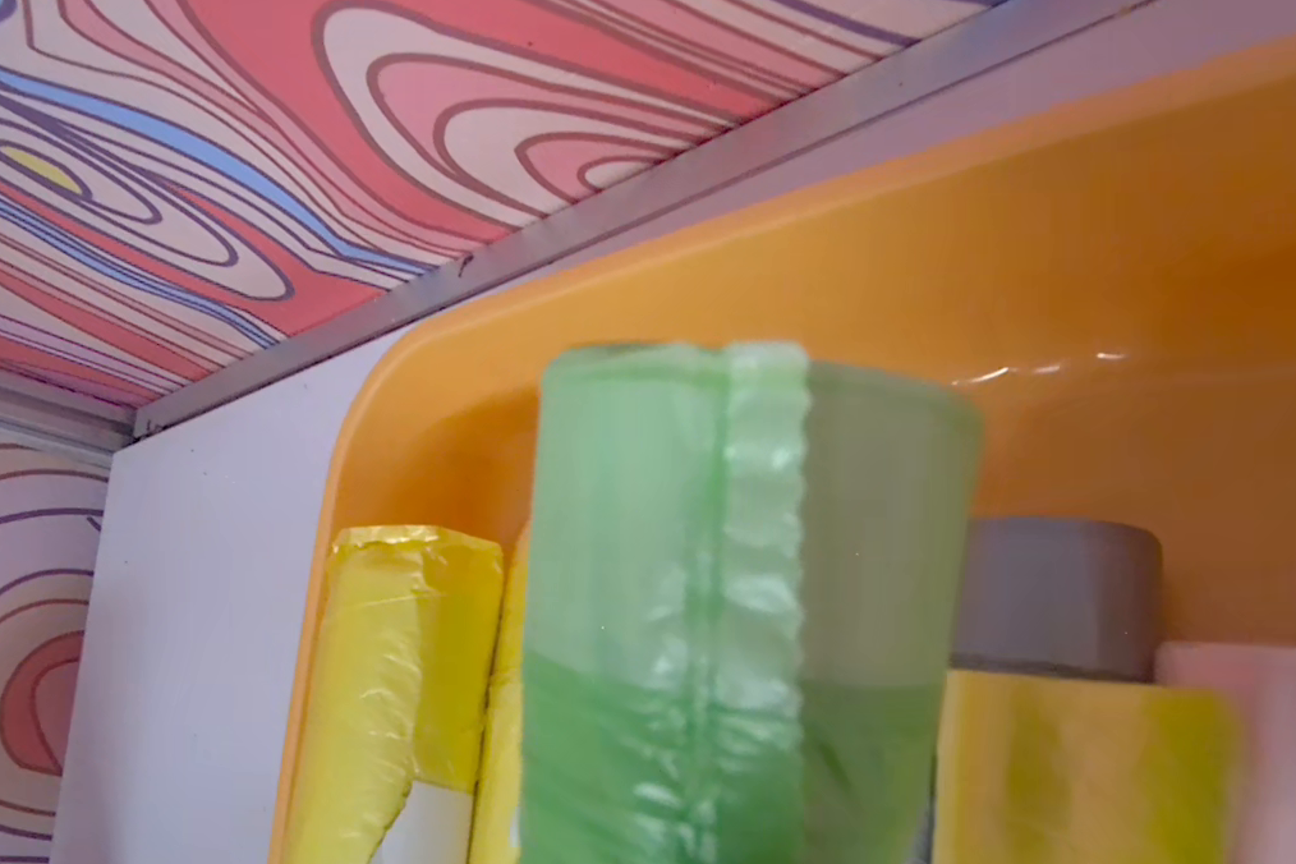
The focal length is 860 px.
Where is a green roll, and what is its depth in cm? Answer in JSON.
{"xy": [752, 483], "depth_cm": 7.3}
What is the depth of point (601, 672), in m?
0.078
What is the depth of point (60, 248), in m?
0.446
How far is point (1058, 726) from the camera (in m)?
0.134
